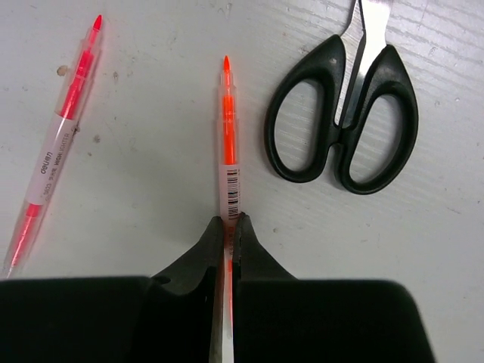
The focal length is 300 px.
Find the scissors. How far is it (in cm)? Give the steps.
Position in the image: (357, 69)
Endpoints: (273, 97), (415, 97)
Span in the image = 415 - 273 = 142 px
Actual span ≈ 5.7 cm
Depth = focal length · actual span / span in the image = 300 · 5.7 / 142 = 12.0 cm
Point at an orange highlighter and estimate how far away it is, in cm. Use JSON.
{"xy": [229, 170], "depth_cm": 13.8}
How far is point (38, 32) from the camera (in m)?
0.128
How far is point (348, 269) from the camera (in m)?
0.154
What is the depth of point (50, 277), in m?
0.170
